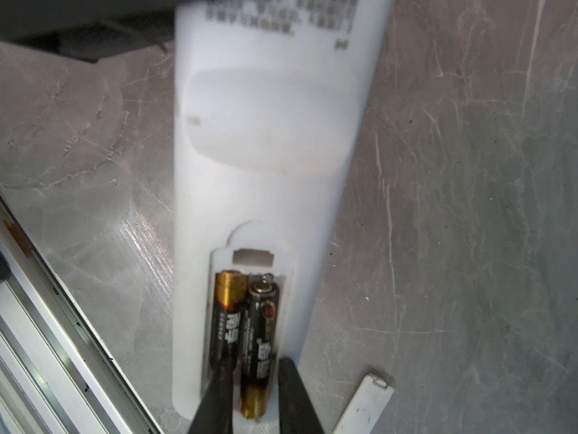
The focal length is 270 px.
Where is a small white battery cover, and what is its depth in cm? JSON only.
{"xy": [363, 411], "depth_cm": 21.5}
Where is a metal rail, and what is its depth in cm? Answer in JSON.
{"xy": [19, 251], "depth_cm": 23.5}
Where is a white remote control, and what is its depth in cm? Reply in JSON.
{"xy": [271, 128], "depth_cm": 6.7}
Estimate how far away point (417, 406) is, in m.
0.22
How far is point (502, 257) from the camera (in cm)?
21.7
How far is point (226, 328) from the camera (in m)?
0.09
